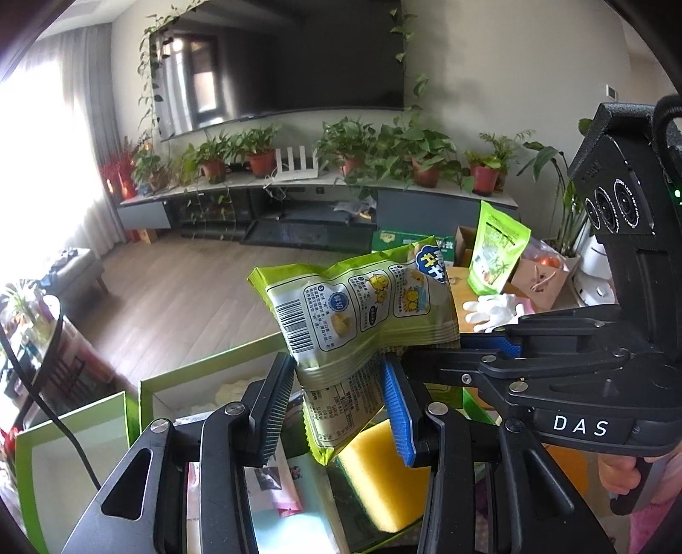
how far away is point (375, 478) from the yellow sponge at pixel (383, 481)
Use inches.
0.2 inches
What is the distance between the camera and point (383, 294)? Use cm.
11.6 centimetres
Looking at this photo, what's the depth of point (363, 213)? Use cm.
133.7 centimetres
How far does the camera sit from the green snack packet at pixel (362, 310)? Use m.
0.111 metres
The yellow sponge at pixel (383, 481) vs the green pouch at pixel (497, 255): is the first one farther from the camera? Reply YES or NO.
NO
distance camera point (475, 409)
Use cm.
17.9 centimetres
